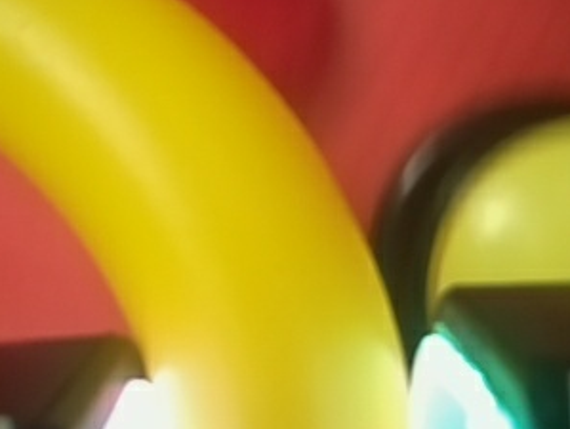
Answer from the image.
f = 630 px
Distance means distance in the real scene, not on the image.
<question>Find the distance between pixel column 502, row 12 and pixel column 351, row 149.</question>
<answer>2.0 inches</answer>
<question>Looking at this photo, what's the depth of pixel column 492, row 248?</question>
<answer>5.1 inches</answer>
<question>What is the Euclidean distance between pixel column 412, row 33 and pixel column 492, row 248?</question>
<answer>2.3 inches</answer>
